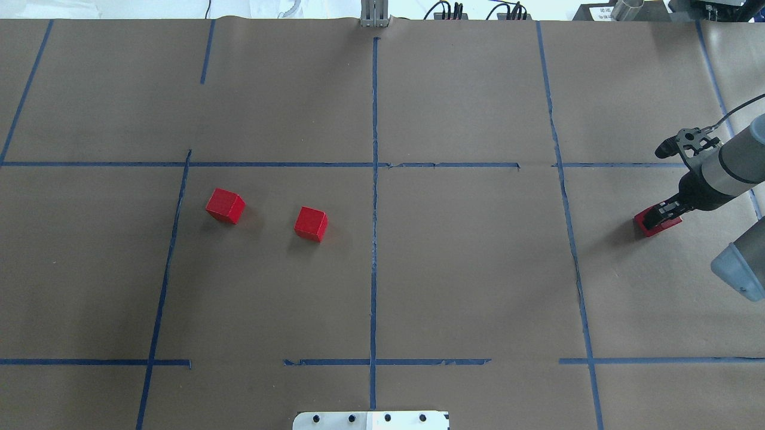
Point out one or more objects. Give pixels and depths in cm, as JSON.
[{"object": "aluminium frame post", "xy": [374, 13], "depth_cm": 99.3}]
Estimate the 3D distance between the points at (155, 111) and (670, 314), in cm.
114.4
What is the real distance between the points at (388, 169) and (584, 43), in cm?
59.2
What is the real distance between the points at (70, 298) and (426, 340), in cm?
67.6
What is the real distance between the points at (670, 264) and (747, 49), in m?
0.630
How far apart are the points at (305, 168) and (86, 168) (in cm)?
46.5
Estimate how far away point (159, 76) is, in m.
0.976
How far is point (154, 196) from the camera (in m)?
0.864
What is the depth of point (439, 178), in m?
0.888
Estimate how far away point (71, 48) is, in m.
1.002
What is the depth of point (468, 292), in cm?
80.1
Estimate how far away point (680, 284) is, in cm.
81.2
